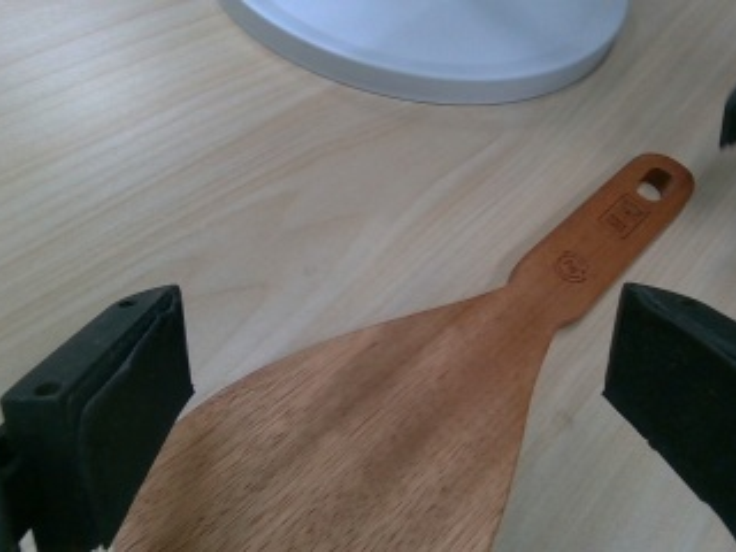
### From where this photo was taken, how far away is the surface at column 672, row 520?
Roughly 5.2 in.

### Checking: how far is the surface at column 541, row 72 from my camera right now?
Roughly 8.0 in.

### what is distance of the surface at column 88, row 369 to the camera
Roughly 2.6 in.

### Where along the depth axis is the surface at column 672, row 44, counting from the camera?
Roughly 9.7 in.

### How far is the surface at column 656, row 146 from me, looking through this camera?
Roughly 8.2 in.

